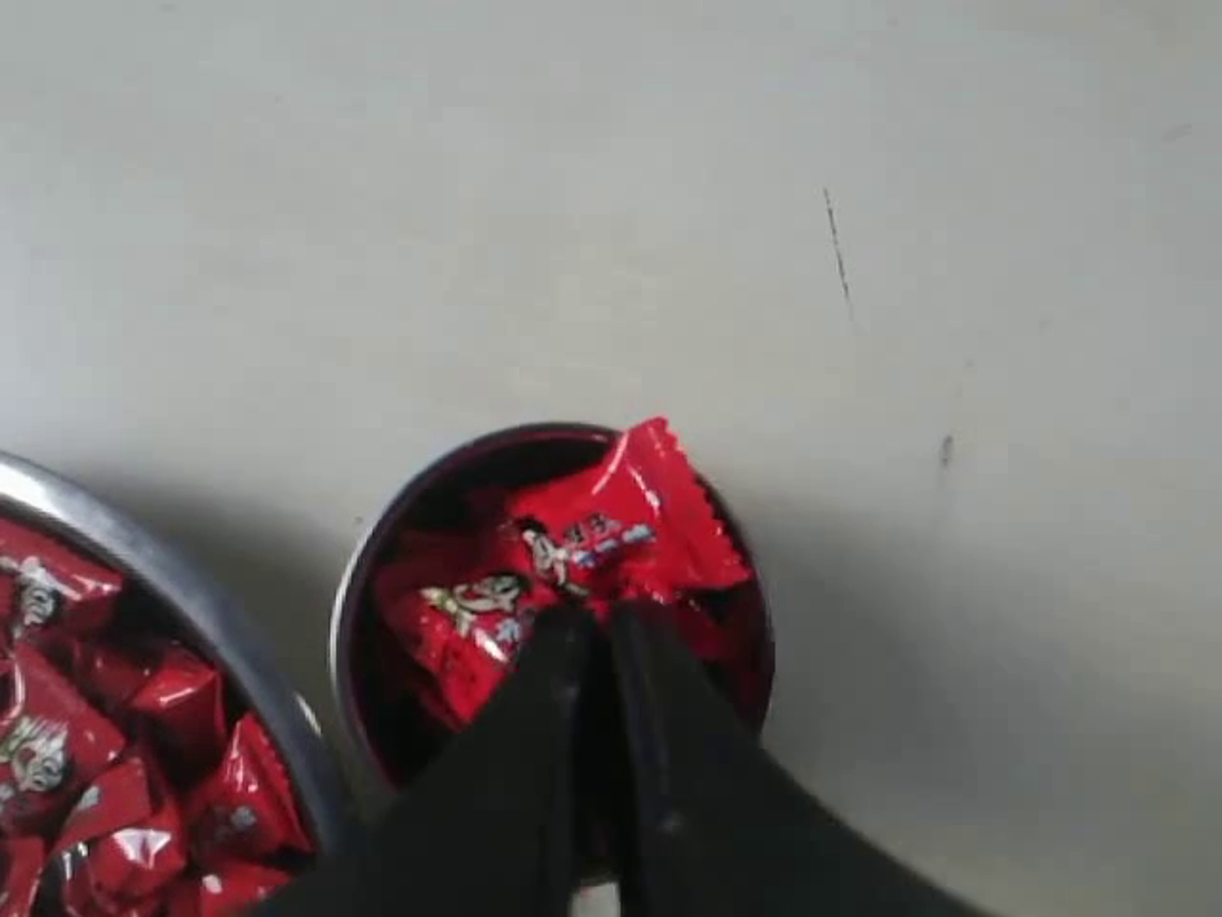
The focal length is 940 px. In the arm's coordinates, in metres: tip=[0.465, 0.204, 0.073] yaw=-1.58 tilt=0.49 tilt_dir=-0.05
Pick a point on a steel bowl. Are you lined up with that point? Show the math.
Steel bowl: at (44, 501)
Where the gripper would land: (587, 613)
Error right in the picture ≈ -0.102 m
Error up in the picture ≈ 0.022 m
Picture right, in the arm's axes = (cos(yaw), sin(yaw)) = (cos(-1.58), sin(-1.58)) = (-0.009, -1.000)
Picture up, in the arm's axes = (-sin(yaw), cos(yaw)) = (1.000, -0.009)
Move = error right · picture right + error up · picture up = -0.102 · (-0.009, -1.000) + 0.022 · (1.000, -0.009) = (0.023, 0.102) m
Target = tip + move = (0.465, 0.204) + (0.023, 0.102) = (0.488, 0.306) m
Length of the move = √(0.023² + 0.102²) = 0.105 m
Lined up (within 0.02 m)? 0.105 ≥ 0.02, so no
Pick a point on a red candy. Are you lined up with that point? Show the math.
Red candy: at (243, 810)
Where the gripper would land: (587, 613)
Error right in the picture ≈ -0.067 m
Error up in the picture ≈ -0.038 m
Picture right, in the arm's axes = (cos(yaw), sin(yaw)) = (cos(-1.58), sin(-1.58)) = (-0.009, -1.000)
Picture up, in the arm's axes = (-sin(yaw), cos(yaw)) = (1.000, -0.009)
Move = error right · picture right + error up · picture up = -0.067 · (-0.009, -1.000) + (-0.038) · (1.000, -0.009) = (-0.037, 0.067) m
Target = tip + move = (0.465, 0.204) + (-0.037, 0.067) = (0.428, 0.271) m
Length of the move = √((-0.037)² + 0.067²) = 0.077 m
Lined up (within 0.02 m)? 0.077 ≥ 0.02, so no
